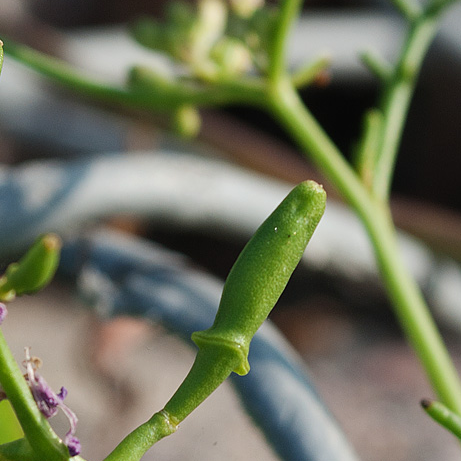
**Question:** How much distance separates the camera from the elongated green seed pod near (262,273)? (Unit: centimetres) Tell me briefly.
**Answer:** The elongated green seed pod near (262,273) sits 10.0 cm from the camera.

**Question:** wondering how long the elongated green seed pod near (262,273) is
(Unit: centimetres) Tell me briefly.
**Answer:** The maximum extent of the elongated green seed pod near (262,273) is roughly 1.2 cm.

